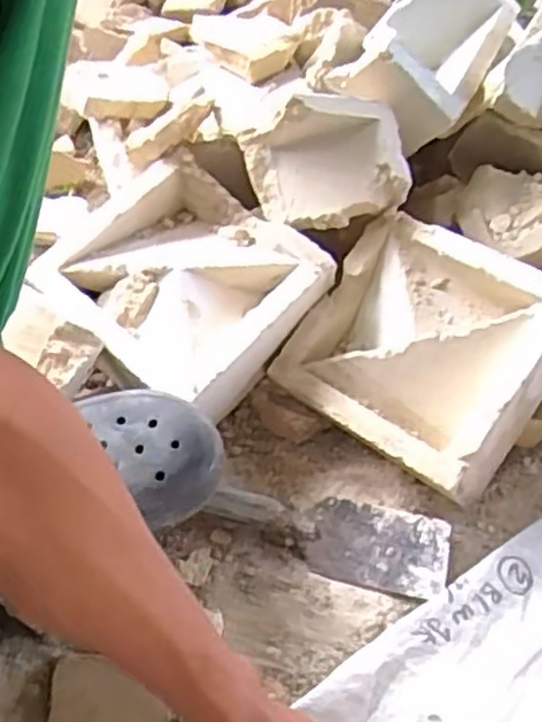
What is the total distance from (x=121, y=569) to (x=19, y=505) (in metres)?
0.062

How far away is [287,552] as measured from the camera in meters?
0.642

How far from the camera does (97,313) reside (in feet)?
2.222

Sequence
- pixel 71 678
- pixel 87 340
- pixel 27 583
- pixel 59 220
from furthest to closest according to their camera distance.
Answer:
pixel 59 220, pixel 87 340, pixel 71 678, pixel 27 583

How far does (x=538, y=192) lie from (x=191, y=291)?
354mm

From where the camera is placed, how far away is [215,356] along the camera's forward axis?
0.654 m

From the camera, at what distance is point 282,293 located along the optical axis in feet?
2.251

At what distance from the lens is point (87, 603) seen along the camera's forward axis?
359mm

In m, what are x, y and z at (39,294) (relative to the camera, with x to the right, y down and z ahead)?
(-0.200, -0.058, 0.665)

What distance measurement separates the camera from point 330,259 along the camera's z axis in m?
0.690

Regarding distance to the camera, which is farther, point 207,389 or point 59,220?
point 59,220

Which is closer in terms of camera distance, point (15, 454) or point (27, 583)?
point (15, 454)

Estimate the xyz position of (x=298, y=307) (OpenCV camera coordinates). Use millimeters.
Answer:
(24, -47, 684)

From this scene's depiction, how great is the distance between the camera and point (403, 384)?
2.241 ft

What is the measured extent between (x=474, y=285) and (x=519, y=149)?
0.188 meters

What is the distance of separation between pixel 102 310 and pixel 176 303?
2.57 inches

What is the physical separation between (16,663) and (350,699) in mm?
251

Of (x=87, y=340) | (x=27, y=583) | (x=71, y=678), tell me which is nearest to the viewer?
(x=27, y=583)

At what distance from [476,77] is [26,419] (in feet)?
1.917

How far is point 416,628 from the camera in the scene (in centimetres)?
60.7

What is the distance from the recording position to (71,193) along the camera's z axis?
0.851m

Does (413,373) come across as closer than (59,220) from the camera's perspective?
Yes

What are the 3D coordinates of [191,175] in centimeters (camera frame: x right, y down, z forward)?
(-7.8, -18.1, 74.5)
